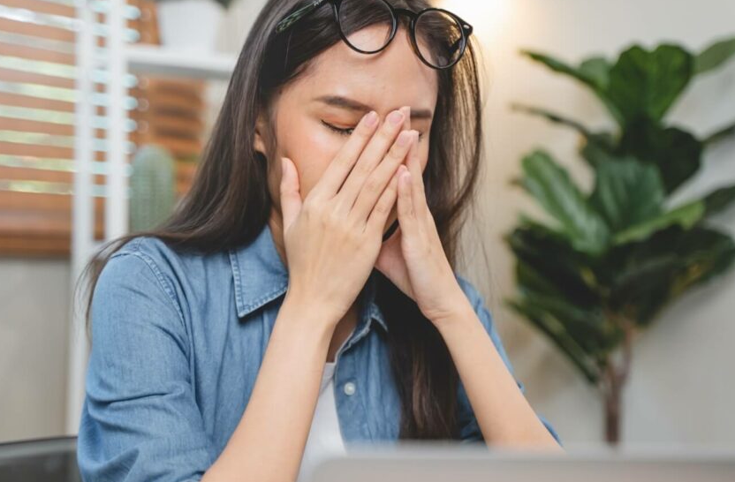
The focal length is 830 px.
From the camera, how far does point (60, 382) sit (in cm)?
194

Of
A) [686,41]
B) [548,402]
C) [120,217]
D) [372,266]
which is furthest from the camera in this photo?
[548,402]

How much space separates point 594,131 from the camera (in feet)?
7.22

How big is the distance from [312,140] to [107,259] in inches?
10.2

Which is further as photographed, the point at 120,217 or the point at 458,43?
the point at 120,217

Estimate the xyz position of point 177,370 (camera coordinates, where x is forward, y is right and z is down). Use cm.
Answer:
(81, -19, 13)

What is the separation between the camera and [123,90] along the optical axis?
1752mm

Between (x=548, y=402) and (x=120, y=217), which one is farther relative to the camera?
(x=548, y=402)

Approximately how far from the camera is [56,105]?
6.40 ft

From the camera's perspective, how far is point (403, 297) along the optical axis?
1.05 metres

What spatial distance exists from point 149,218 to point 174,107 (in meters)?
0.46

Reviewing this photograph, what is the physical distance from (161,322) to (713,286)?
157 centimetres

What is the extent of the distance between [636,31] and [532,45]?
39cm

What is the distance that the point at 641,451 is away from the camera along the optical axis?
1.15 ft

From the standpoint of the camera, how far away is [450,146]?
1.04 metres

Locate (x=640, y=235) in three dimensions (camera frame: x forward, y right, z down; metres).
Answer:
(1.75, 0.58, -0.01)

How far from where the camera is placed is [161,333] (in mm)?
808

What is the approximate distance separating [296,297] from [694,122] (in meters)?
1.55

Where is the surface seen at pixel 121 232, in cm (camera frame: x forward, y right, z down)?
(176, -52, -2)

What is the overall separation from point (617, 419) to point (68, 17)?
1.65m

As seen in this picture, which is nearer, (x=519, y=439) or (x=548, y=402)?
(x=519, y=439)

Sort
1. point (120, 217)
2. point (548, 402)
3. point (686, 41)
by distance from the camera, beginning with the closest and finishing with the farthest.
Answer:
point (120, 217)
point (686, 41)
point (548, 402)

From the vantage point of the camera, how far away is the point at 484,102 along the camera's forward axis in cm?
116
